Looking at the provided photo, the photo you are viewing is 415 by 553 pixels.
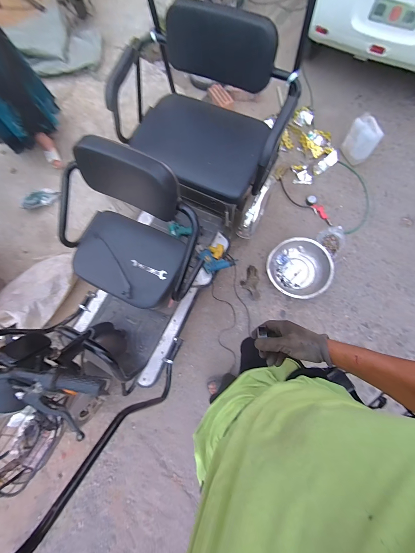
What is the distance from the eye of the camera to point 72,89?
6.245 feet

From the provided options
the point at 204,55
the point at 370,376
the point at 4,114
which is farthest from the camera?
the point at 4,114

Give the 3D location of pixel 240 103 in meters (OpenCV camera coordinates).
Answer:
(0.268, -1.398, 1.937)

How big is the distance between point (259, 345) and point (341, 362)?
149 millimetres

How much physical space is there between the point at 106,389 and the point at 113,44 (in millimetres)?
2716

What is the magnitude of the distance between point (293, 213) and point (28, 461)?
185.4 cm

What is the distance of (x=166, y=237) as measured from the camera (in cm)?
104.7

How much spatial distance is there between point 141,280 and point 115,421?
50.6cm

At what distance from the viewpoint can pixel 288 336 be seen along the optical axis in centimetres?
47.3

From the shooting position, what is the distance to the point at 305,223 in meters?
1.639

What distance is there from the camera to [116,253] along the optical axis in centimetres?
100.5

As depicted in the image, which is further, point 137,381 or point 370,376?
point 137,381

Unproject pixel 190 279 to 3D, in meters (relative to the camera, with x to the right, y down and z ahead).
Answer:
(-0.073, 0.012, 1.034)

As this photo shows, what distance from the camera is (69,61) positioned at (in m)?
1.939

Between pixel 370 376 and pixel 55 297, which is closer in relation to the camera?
pixel 370 376

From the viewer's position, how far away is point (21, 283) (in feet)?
4.717

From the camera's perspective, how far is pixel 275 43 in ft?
2.916

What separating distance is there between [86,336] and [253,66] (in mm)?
1284

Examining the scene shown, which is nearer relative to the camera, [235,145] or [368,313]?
[235,145]

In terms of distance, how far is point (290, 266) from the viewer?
5.138 feet

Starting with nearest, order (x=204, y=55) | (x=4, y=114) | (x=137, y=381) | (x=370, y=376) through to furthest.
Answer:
(x=370, y=376)
(x=204, y=55)
(x=137, y=381)
(x=4, y=114)

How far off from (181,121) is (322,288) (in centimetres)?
124.7

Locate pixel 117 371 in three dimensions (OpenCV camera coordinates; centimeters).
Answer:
(-39.5, 41.9, 105.6)
